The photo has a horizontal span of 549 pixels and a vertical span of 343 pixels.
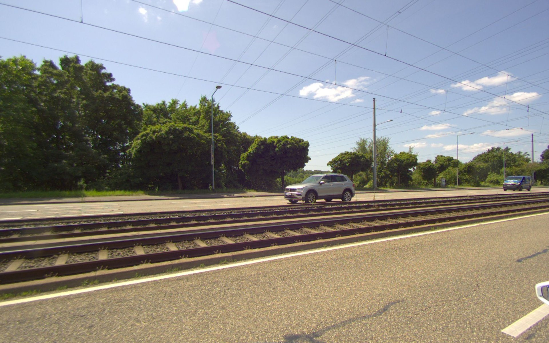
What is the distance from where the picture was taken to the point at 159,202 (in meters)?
16.0

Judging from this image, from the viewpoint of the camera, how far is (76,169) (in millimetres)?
22450

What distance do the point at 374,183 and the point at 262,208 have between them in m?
27.9

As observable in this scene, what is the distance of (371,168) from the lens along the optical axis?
36.8 m

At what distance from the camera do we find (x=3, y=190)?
20330 mm

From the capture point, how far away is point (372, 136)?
36841 millimetres

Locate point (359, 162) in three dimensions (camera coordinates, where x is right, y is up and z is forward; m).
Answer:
(10.06, 1.29, 34.03)

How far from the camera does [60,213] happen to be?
430 inches

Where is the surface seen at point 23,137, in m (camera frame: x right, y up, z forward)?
(-18.74, 2.56, 20.87)

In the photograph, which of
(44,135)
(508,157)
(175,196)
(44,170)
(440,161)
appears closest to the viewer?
(175,196)

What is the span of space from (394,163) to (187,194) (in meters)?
28.0

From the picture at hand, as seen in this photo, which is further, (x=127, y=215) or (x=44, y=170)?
(x=44, y=170)

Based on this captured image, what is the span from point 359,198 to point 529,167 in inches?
2835

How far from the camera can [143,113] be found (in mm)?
33361

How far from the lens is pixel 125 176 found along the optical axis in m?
23.9

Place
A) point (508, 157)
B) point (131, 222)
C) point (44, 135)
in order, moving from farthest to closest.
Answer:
point (508, 157) → point (44, 135) → point (131, 222)

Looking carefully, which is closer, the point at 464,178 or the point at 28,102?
the point at 28,102

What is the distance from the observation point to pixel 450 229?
7.65 m

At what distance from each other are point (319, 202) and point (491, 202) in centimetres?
1000

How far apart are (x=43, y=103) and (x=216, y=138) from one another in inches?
535

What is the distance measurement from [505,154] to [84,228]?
269 feet

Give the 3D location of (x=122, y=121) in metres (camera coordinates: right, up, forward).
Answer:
(-16.56, 5.37, 30.26)

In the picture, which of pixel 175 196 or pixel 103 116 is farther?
pixel 103 116
